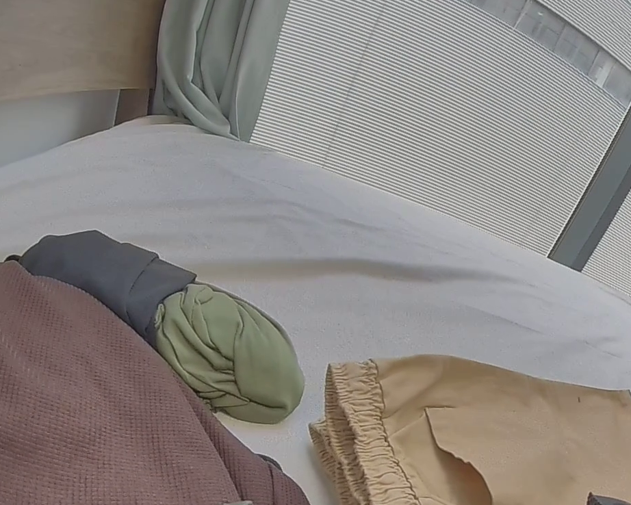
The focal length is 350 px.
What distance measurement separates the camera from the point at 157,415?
0.188 m

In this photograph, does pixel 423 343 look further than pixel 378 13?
No

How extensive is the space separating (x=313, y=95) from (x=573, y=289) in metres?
1.007

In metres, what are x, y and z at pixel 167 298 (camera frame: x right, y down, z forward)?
(-0.114, 0.032, 0.272)

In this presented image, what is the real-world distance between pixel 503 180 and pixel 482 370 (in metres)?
1.153

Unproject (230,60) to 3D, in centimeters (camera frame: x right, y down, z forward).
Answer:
(-25.5, -54.1, 99.3)

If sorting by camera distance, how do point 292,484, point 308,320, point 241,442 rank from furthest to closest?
point 308,320
point 241,442
point 292,484

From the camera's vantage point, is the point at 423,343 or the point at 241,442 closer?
the point at 241,442

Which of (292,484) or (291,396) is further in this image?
(291,396)

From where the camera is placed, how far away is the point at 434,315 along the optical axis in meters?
0.450

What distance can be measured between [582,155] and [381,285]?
122.2cm

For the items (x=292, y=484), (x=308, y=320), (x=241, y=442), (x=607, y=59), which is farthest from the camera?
(x=607, y=59)

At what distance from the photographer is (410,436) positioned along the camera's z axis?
0.204m

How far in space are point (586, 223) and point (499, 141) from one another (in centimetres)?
49.6

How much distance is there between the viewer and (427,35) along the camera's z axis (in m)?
1.045

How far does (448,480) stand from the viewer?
173 mm

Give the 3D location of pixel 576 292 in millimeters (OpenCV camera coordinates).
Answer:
(746, 89, 841)

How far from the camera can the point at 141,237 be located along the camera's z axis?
0.417 metres

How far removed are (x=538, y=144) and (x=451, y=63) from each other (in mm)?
440

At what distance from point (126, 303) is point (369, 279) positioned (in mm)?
322

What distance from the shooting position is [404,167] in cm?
121.2

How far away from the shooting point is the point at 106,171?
576 mm

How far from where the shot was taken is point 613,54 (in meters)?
0.976
